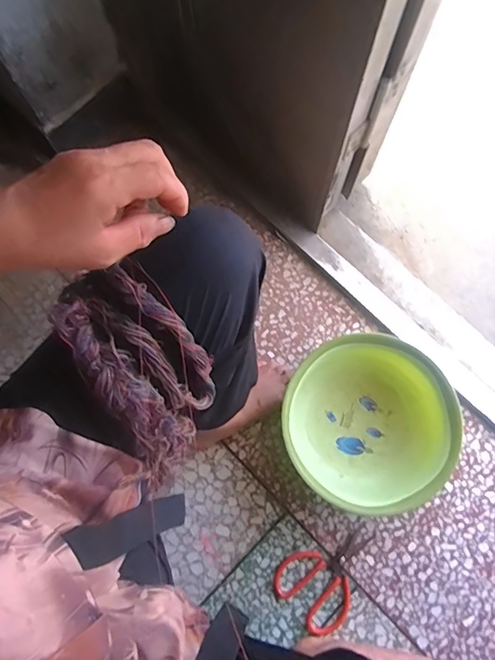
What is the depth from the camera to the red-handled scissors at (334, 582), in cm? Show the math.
Edge pixels: (361, 523), (322, 636)
True span across the view ~ 19.1 cm
Apparent span = sqrt((361 - 322)**2 + (636 - 523)**2) = 120 px
Focal length ~ 460 px
Depth = focal length * true span / apparent span = 460 * 19.1 / 120 = 73.2 cm
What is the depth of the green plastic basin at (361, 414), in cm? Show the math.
Edge pixels: (280, 424), (463, 424)
True span across the view ~ 29.0 cm
Apparent span = 463 - 280 = 183 px
Depth = focal length * true span / apparent span = 460 * 29.0 / 183 = 72.9 cm
